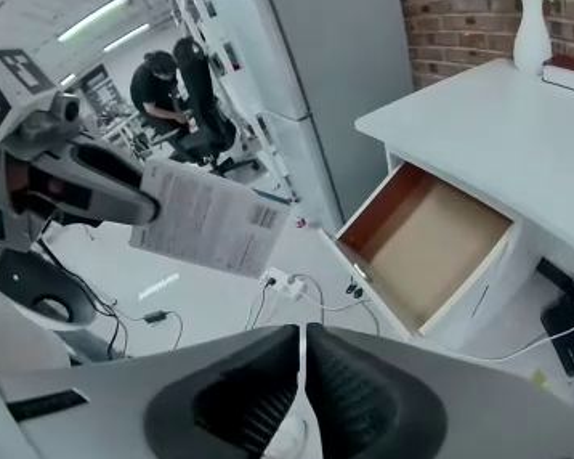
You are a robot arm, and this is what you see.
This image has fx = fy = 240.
Prompt: Who's closer to the camera, the surface at column 116, row 288 or the box at column 209, row 220? Answer in a sentence.
Response: The box at column 209, row 220 is nearer.

Prompt: What distance is the surface at column 105, row 236 from the camera at? Measure in cm. Tell me briefly.
Response: Roughly 258.8 cm from the viewpoint.

Prompt: Farther one, the surface at column 457, row 267 or the surface at column 460, row 154? Answer in a sentence.
Response: The surface at column 457, row 267, it's more distant.

